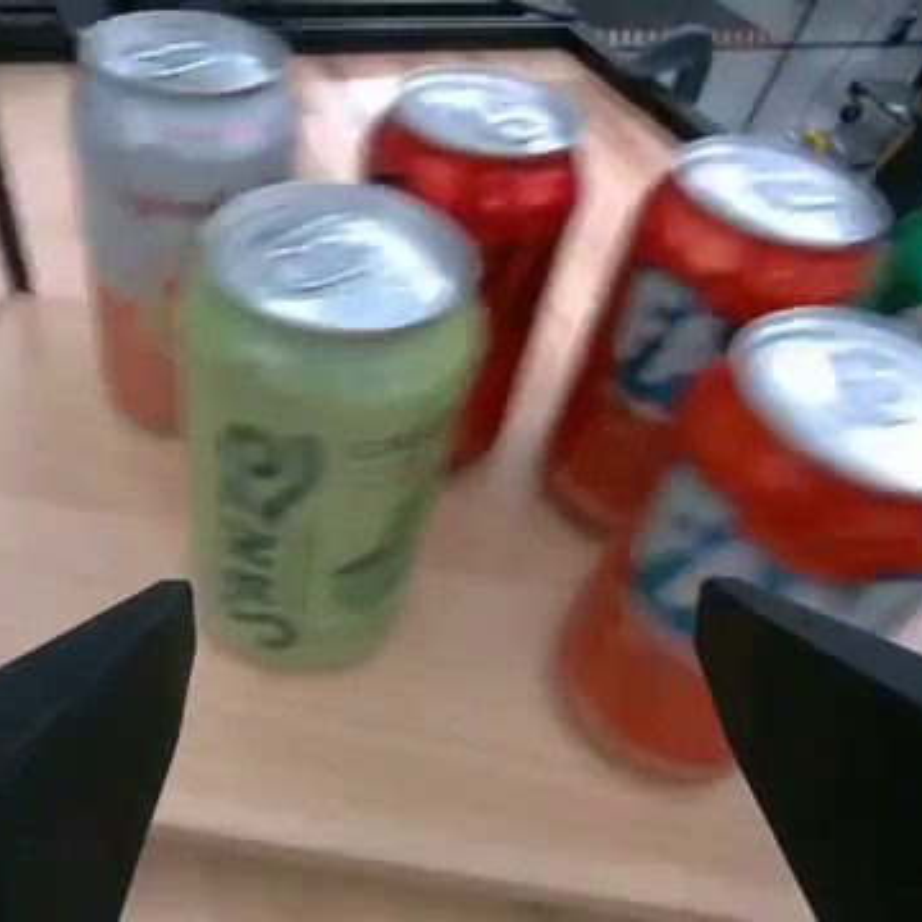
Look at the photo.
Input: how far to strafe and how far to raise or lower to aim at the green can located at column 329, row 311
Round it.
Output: Left 1 inch, up 1 inch.
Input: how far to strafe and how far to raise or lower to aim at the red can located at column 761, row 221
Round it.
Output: Right 3 inches, up 2 inches.
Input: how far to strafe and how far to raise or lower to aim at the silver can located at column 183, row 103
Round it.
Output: Left 2 inches, up 3 inches.
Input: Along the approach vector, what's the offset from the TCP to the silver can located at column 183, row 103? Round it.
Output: 6 inches.
